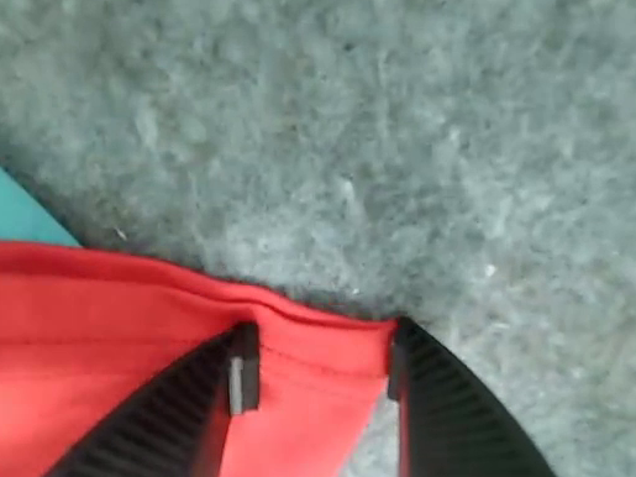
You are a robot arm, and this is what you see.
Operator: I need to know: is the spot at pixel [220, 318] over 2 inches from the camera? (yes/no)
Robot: Yes
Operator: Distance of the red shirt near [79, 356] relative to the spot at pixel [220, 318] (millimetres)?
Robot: ~28 millimetres
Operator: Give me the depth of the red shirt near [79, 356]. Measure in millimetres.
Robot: ~106 millimetres
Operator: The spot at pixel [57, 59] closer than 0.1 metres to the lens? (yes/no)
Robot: Yes
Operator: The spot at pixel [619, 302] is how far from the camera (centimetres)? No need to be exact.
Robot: ~12 centimetres
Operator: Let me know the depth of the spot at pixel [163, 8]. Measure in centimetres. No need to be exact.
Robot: ~8 centimetres
